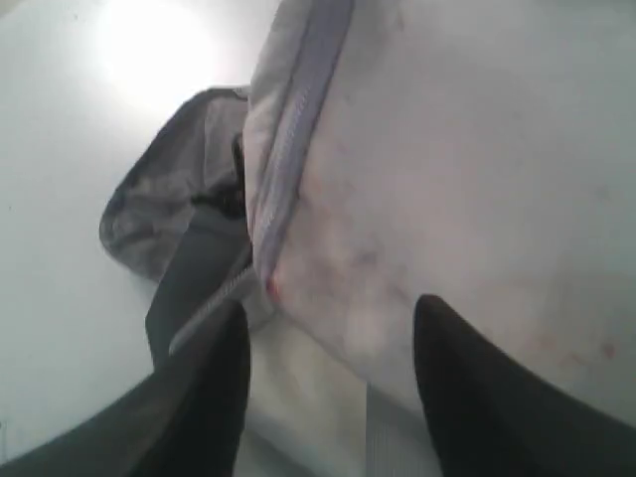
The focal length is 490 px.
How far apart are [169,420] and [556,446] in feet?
0.169

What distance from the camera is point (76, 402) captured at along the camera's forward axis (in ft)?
1.078

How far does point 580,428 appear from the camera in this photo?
6.4 cm

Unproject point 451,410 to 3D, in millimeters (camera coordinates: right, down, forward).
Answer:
(25, 36, 91)

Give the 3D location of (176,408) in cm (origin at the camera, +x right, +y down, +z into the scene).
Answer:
(-2.1, 2.9, 7.4)

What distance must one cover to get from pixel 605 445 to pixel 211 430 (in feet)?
0.204

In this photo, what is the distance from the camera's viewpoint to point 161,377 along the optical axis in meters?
0.086

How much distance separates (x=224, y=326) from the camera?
0.336 ft

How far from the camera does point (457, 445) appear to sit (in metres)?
0.089

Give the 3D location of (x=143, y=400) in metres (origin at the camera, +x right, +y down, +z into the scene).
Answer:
(-0.027, 0.029, 0.078)

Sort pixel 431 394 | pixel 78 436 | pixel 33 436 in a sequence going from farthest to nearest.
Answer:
pixel 33 436 → pixel 431 394 → pixel 78 436

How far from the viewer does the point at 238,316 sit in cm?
10.9

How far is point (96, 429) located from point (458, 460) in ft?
0.200

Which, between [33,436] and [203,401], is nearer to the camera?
[203,401]

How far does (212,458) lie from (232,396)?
0.015m

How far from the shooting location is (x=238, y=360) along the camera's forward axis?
0.109 meters

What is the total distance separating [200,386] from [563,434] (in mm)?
55

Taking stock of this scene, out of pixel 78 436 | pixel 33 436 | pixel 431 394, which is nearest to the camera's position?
pixel 78 436

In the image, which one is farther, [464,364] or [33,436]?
[33,436]

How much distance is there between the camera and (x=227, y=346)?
0.099 metres

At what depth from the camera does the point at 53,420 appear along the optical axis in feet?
1.076

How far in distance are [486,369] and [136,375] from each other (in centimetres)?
29.2
